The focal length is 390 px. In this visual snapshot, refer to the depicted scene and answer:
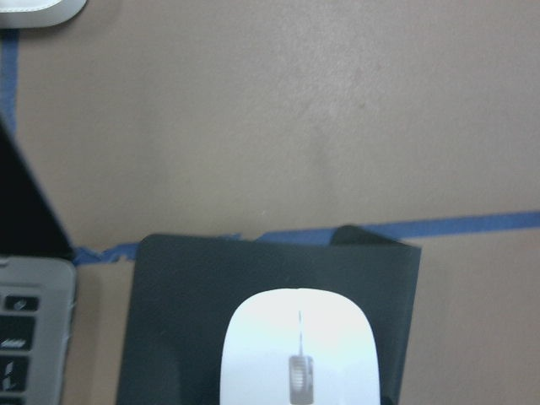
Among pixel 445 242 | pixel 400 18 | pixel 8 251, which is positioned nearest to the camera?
pixel 8 251

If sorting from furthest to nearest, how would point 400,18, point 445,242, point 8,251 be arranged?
1. point 400,18
2. point 445,242
3. point 8,251

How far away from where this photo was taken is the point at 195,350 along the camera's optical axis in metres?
0.201

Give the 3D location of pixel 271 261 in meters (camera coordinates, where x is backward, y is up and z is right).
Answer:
(-0.211, -0.031, 0.000)

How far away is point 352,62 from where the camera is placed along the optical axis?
0.787ft

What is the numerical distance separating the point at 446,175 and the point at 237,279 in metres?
0.135

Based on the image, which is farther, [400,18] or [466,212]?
[400,18]

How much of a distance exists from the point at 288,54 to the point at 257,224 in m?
0.106

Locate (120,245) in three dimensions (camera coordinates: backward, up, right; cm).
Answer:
(-20.9, -2.2, -8.0)

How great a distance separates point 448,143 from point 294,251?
0.373 ft

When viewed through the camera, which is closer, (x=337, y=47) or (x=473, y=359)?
(x=473, y=359)

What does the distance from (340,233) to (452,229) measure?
6.5cm

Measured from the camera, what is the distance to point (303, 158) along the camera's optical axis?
22.6 centimetres

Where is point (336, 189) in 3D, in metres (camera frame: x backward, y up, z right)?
(-0.223, 0.009, 0.037)

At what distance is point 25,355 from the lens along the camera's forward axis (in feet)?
0.615

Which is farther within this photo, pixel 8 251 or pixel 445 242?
pixel 445 242

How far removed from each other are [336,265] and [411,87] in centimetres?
11.9

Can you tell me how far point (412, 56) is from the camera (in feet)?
0.799

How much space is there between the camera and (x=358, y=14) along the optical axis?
0.247 metres

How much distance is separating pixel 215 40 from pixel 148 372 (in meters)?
0.190

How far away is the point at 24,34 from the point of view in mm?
229

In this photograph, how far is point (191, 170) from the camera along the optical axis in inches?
8.66

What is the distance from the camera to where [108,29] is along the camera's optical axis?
0.764ft
